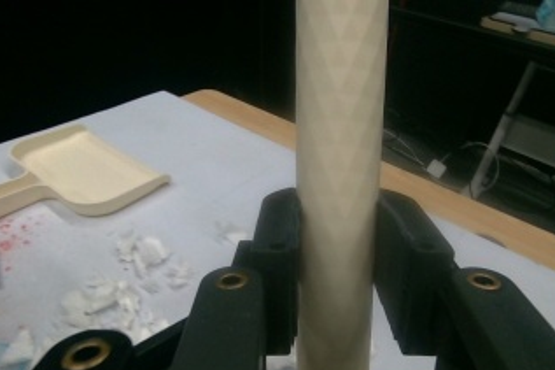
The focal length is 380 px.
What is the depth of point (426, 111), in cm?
179.9
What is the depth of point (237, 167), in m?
0.481
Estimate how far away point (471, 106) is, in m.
1.596
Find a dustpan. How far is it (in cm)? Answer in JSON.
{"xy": [74, 176], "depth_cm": 43.1}
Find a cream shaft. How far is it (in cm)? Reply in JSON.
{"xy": [338, 176], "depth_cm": 9.0}
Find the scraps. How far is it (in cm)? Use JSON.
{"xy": [125, 302], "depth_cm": 30.9}
